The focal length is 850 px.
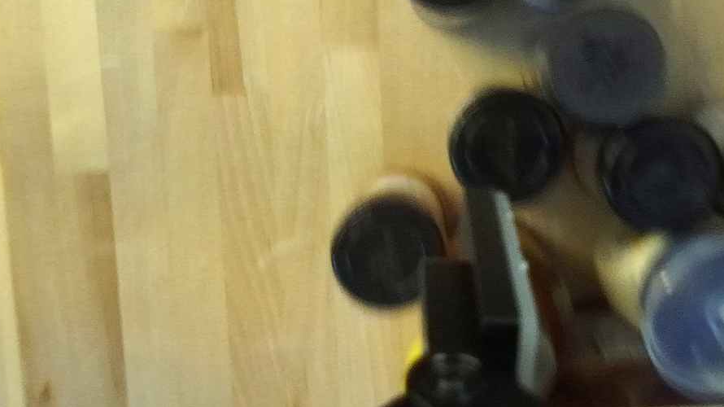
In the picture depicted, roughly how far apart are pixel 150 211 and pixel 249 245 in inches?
2.13

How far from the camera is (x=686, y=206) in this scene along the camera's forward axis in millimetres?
310

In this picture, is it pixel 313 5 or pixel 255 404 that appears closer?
pixel 313 5

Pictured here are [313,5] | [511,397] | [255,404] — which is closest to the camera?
[511,397]

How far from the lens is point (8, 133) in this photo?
1.465 feet

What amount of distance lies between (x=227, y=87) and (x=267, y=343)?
5.27 inches

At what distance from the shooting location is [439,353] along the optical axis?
0.124m

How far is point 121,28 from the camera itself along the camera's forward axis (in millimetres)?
434

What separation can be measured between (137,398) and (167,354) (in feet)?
0.097

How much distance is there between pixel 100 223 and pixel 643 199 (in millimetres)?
275

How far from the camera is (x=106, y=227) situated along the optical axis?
44.8cm

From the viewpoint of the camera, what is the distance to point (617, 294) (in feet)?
1.126

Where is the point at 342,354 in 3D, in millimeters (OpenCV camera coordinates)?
(-10, 79, 445)

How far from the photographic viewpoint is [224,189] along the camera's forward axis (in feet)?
1.443

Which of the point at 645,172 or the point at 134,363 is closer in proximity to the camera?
the point at 645,172

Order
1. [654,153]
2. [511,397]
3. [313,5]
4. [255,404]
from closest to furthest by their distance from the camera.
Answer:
[511,397] → [654,153] → [313,5] → [255,404]

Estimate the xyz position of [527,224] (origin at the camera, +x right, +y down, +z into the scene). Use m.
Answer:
(0.084, 0.010, 0.427)

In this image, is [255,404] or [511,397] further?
[255,404]

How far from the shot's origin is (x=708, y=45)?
408mm

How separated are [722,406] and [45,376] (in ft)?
1.109

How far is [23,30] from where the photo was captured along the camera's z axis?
43.9cm

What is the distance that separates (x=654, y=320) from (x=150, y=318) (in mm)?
265

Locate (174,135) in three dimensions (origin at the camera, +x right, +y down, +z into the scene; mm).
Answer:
(-95, -34, 438)
